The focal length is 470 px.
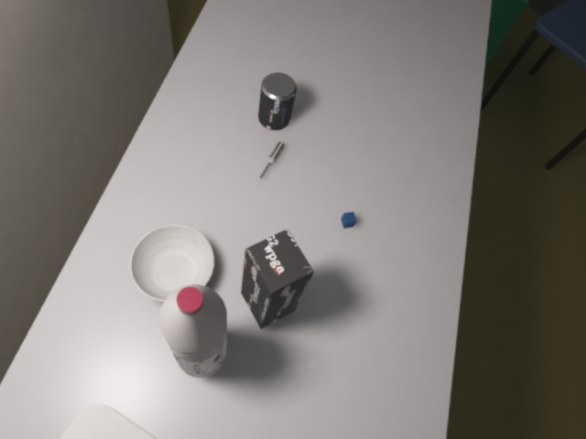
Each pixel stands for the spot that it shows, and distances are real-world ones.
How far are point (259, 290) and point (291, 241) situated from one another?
0.092 m

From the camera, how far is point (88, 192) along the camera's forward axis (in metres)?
1.531

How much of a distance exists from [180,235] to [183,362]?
27.0 cm

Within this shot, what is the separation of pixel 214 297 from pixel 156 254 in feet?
1.022

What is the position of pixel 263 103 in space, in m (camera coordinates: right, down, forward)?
(-0.063, -0.244, 0.983)

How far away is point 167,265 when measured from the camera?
0.868 m

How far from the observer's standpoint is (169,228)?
0.859m

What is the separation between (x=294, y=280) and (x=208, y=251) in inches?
9.69

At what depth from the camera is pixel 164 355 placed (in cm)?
79.9

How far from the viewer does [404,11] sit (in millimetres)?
1280

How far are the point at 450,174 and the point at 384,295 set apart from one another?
0.338 meters

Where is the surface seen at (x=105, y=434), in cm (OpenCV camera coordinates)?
(-20.2, 23.2, 49.4)

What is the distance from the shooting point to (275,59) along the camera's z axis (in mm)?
1142

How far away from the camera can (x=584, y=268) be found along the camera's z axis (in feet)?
5.987

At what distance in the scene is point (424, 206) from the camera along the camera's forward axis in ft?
3.302

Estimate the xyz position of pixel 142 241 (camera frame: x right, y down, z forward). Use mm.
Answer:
(-274, 41, 839)

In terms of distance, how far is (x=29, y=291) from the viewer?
134.3 centimetres

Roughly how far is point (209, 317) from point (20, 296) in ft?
3.281
